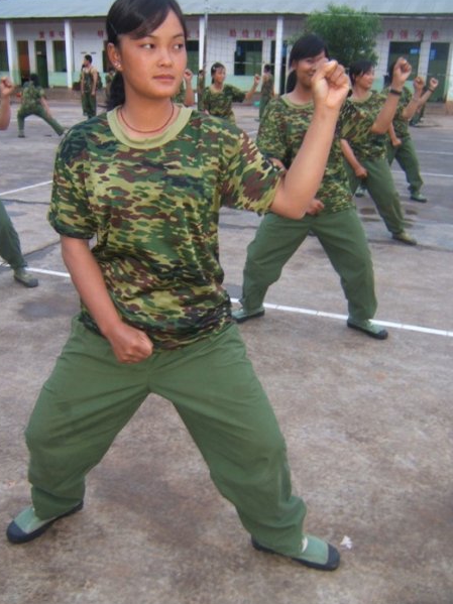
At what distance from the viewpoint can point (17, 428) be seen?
320 centimetres

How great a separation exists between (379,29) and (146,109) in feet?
98.0

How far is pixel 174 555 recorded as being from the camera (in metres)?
2.37

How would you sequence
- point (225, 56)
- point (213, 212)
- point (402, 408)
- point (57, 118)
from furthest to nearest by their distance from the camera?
point (225, 56) → point (57, 118) → point (402, 408) → point (213, 212)

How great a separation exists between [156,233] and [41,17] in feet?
123

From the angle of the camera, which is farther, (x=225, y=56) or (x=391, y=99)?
(x=225, y=56)

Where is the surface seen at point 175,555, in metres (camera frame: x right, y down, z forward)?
(-0.19, 0.94, 2.37)

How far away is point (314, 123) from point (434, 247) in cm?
545

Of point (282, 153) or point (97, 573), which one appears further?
point (282, 153)

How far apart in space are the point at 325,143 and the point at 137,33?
613mm

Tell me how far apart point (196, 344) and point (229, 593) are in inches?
34.8

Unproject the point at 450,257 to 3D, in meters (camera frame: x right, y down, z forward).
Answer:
(2.26, -0.45, 6.49)

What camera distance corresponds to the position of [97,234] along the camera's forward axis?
1.96 metres

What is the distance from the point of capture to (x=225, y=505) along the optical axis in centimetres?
265

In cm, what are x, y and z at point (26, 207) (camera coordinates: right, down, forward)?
(-260, -123, 821)

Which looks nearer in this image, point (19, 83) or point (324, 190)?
point (324, 190)

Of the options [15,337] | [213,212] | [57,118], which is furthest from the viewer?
[57,118]

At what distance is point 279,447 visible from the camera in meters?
2.02

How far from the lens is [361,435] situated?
10.6ft

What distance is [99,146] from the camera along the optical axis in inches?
72.4

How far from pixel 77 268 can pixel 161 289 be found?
0.27 m

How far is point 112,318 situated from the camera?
1.91 metres

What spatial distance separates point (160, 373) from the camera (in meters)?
2.04
